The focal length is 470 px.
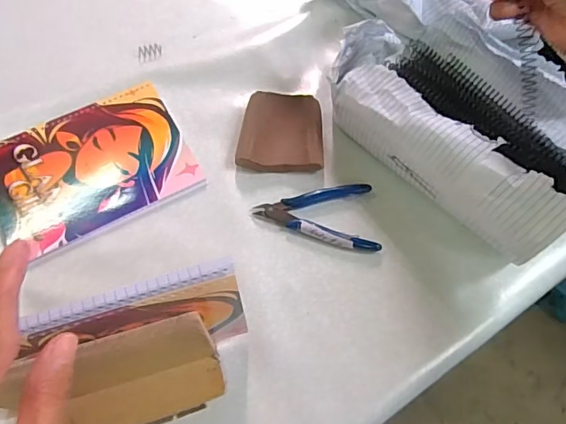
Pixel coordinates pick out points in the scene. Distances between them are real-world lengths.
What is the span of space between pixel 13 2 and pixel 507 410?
53.44 inches

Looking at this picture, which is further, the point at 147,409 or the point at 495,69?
the point at 495,69

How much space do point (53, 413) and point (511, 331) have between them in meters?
1.33

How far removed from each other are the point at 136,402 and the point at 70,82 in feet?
1.20

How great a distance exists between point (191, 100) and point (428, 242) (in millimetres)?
302

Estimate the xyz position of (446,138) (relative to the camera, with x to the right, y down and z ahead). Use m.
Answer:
(0.143, -0.064, 0.407)

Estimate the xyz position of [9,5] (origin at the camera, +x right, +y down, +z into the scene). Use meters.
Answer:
(-0.352, -0.266, 0.602)

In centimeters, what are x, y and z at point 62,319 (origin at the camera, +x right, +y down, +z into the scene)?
(-12.7, 6.2, 26.9)

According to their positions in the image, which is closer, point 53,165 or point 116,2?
point 53,165

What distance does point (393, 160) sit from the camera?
0.46 metres

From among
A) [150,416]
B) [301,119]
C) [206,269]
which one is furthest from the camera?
[301,119]

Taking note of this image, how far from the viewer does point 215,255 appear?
45.2 centimetres

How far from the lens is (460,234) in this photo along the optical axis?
0.48 meters

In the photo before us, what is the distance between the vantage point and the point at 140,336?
0.30 m

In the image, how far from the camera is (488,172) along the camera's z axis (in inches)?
15.18

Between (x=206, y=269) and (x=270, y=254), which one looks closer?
(x=206, y=269)

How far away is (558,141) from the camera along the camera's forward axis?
491 mm

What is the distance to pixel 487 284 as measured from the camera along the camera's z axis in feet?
1.47

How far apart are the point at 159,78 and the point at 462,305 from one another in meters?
0.41

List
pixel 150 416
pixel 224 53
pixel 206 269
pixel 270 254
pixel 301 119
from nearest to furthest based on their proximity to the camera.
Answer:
pixel 206 269 < pixel 150 416 < pixel 270 254 < pixel 301 119 < pixel 224 53

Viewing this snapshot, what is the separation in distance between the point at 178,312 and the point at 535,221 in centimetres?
28.6

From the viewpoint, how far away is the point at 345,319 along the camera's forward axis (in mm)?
426

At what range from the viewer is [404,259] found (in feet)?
1.51
